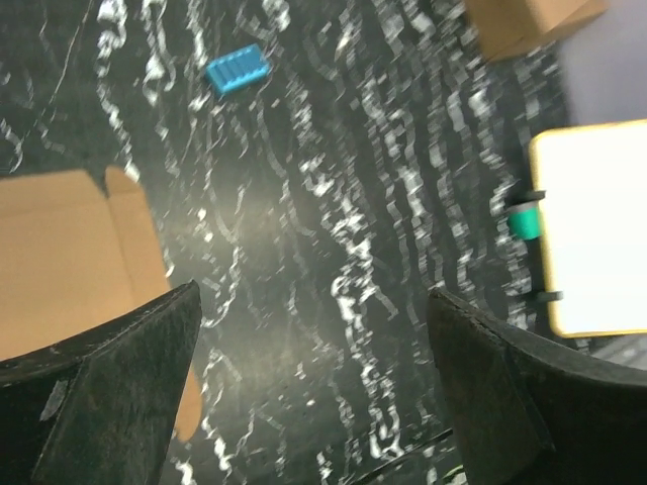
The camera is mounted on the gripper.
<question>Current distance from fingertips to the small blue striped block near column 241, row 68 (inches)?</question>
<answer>That's about 12.8 inches.</answer>
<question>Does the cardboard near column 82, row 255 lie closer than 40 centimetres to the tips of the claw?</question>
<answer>Yes</answer>
